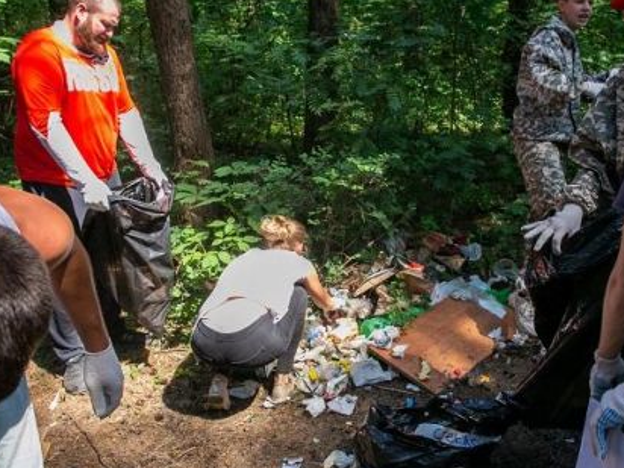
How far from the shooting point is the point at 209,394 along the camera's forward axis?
12.5 feet

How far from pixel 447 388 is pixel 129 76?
4.64m

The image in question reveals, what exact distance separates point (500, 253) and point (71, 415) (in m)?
3.20

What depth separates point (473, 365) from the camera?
4.01 m

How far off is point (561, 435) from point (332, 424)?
122 centimetres

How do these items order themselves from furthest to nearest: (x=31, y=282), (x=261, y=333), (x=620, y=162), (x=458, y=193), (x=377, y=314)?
(x=458, y=193) → (x=377, y=314) → (x=261, y=333) → (x=620, y=162) → (x=31, y=282)

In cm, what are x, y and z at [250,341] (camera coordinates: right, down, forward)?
(-33, 58, 357)

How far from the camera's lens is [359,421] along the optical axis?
12.0 ft

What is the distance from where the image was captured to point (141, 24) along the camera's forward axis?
712cm

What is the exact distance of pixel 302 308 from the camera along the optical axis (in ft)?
13.1

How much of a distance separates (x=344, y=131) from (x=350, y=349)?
211 cm

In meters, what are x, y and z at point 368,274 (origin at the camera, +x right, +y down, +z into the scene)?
(0.43, 0.31, 4.90)

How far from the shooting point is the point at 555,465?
317 centimetres

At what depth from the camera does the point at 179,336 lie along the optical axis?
4572 mm

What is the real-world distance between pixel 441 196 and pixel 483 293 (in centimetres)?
119

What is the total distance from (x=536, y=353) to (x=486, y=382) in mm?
414

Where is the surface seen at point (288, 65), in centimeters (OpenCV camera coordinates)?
(-21, -155, 600)

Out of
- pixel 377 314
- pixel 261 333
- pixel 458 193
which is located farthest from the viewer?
pixel 458 193

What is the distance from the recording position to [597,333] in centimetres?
253

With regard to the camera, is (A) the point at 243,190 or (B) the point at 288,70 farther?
(B) the point at 288,70

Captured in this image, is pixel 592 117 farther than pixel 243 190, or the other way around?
pixel 243 190

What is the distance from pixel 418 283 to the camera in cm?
469
